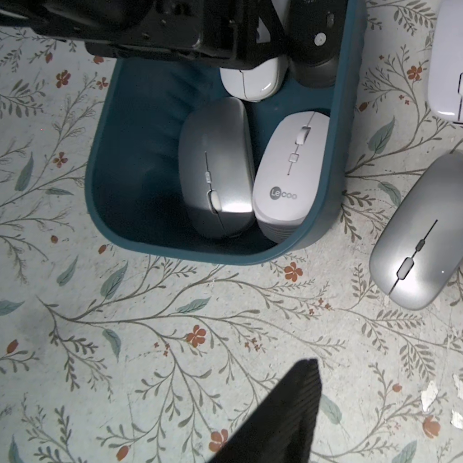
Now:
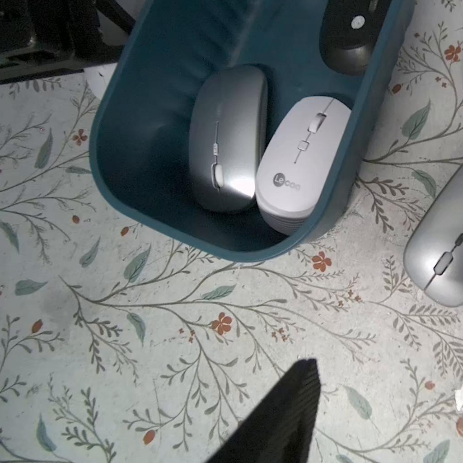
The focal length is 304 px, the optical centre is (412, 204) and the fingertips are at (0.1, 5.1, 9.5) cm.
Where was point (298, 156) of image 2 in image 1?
[290, 168]
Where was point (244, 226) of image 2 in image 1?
[237, 243]
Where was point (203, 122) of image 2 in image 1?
[191, 155]
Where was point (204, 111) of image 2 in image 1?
[190, 145]
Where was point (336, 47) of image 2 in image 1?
[304, 65]
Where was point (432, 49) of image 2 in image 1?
[396, 69]
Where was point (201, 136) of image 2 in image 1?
[191, 168]
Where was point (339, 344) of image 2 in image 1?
[310, 351]
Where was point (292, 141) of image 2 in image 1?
[282, 155]
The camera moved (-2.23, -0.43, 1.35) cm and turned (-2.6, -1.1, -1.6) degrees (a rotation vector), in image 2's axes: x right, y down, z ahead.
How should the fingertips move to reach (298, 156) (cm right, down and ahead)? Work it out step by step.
Match in image 1: (290, 168)
Lens distortion: small
Corrected for the turn = (290, 168) rotated by (2.6, 1.1, 1.6) degrees = (297, 151)
Shift in y = 151 − 156 = -5 px, too small to triangulate
Depth ≈ 20.9 cm
Right of the camera ≈ -7.8 cm
Down from the camera ≈ -3.1 cm
Offset = (right, down, depth) − fingertips = (-7.8, -3.1, 20.9) − (0.1, 5.1, 9.5) = (-7.9, -8.2, 11.4) cm
Between the fingers? no
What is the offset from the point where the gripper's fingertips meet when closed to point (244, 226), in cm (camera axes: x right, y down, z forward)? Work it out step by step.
Match in image 1: (237, 243)
Lens distortion: small
Corrected for the turn = (237, 243) rotated by (2.6, 1.1, 1.6) degrees = (245, 224)
Shift in y = 224 − 226 = -2 px, too small to triangulate
Depth ≈ 22.1 cm
Right of the camera ≈ -12.2 cm
Down from the camera ≈ 1.4 cm
Offset = (right, down, depth) − fingertips = (-12.2, 1.4, 22.1) − (0.1, 5.1, 9.5) = (-12.3, -3.7, 12.6) cm
Between the fingers? no
